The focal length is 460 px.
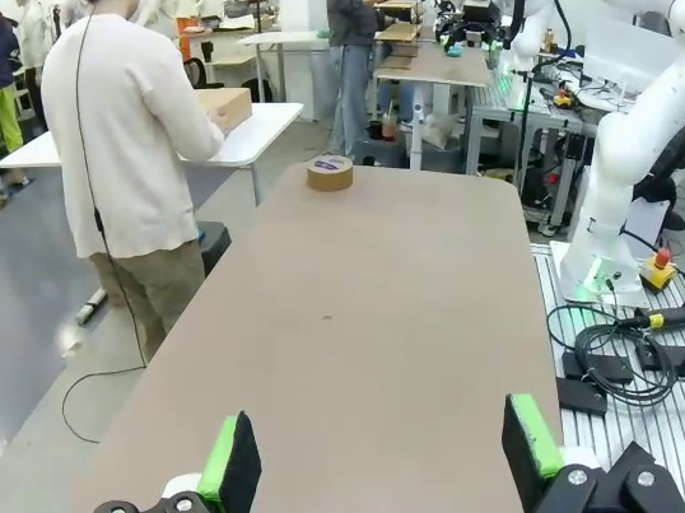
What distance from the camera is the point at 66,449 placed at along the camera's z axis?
1423 millimetres

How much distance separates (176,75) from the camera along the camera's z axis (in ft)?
3.12

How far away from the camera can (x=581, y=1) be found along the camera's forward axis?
4.10m

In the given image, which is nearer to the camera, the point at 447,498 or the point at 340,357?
the point at 447,498

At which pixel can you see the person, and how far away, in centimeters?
(136,145), 99.4 centimeters

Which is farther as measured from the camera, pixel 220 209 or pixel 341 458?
pixel 220 209

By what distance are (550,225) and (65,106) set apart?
251.5 centimetres

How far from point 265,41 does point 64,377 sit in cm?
274.5

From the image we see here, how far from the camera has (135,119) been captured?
961 millimetres

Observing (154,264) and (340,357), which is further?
(154,264)

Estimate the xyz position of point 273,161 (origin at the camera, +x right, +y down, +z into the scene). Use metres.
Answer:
(-0.527, -0.731, 3.451)

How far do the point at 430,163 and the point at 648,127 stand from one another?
6.758ft

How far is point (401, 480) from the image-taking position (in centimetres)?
49.7

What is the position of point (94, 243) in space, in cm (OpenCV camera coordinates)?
(-67.0, -4.0, 112.9)

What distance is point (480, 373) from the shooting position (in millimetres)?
628

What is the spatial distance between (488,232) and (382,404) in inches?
19.28

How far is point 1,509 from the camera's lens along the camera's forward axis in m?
1.16

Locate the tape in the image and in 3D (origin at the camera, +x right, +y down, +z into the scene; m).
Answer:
(329, 172), at (-0.031, -0.195, 1.061)

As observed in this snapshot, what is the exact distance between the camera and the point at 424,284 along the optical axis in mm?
793
